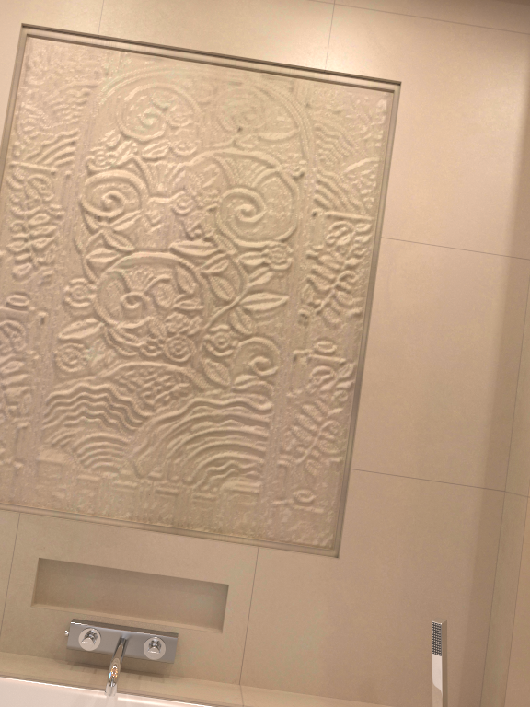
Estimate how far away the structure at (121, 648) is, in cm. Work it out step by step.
Opposite edges: (67, 646), (174, 661)
Physical size ~ 26.6 cm
Size in the image = sqrt((174 - 67)**2 + (661 - 646)**2) = 108 px
Focal length ~ 820 px
Distance from the camera = focal length * physical size / size in the image = 820 * 26.6 / 108 = 202.0 cm
